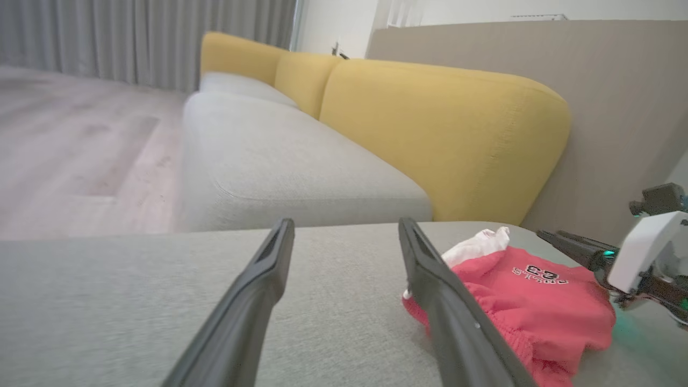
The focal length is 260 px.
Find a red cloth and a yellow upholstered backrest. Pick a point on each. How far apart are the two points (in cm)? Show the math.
Red cloth: at (538, 317), depth ≈ 18.9 cm
Yellow upholstered backrest: at (464, 127), depth ≈ 68.2 cm
Gap across the image ≈ 33.5 cm
Depth gap = 68.2 - 18.9 = 49.3 cm
Straight-line distance = √(gap across the image² + depth gap²) = √(33.5² + 49.3²) = 59.6 cm
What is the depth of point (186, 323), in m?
0.172
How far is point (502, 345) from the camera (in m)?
0.057
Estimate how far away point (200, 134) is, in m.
0.700
